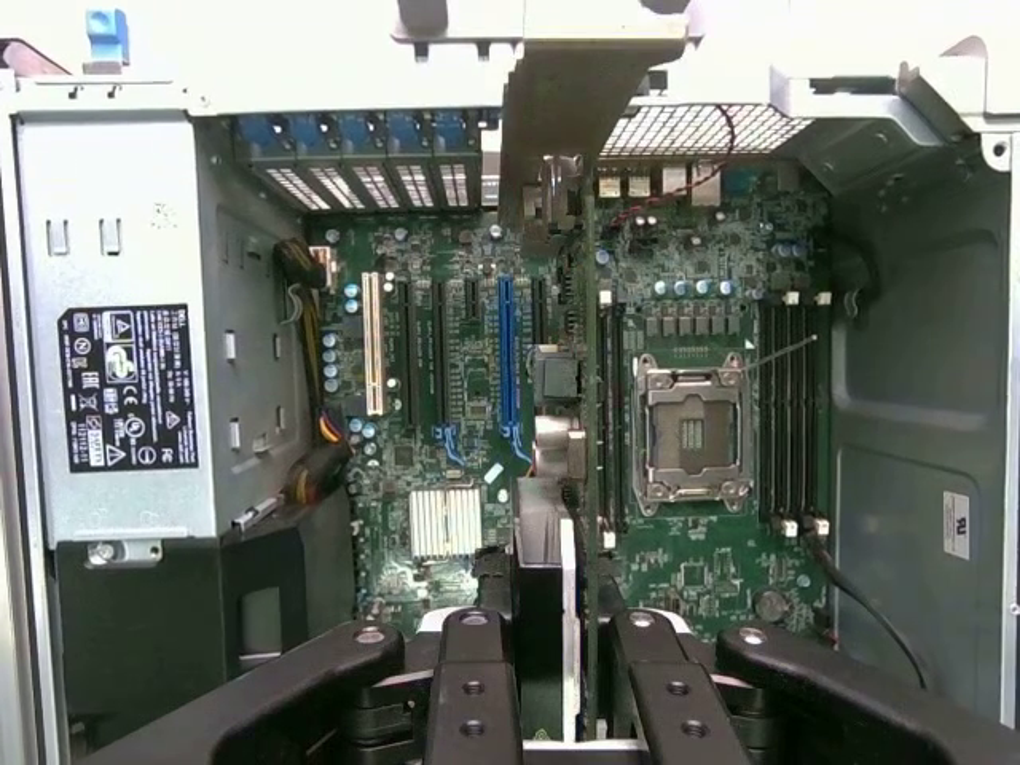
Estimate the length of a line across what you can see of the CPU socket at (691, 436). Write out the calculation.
True size ≈ 8.3 cm
Edge pixels: (689, 370), (694, 501)
Size in pixels = √((694 − 689)² + (501 − 370)²) = 131 px
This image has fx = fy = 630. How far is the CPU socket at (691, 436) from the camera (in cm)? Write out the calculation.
Depth = focal length × true size ÷ size in pixels = 630 × 8.3 ÷ 131 = 39.9 cm
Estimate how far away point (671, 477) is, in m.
0.396
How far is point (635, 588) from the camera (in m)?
0.403
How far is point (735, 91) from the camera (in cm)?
24.1
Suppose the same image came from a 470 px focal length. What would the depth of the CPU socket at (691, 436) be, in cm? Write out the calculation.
Depth = focal length × true size ÷ size in pixels = 470 × 8.3 ÷ 131 = 29.8 cm
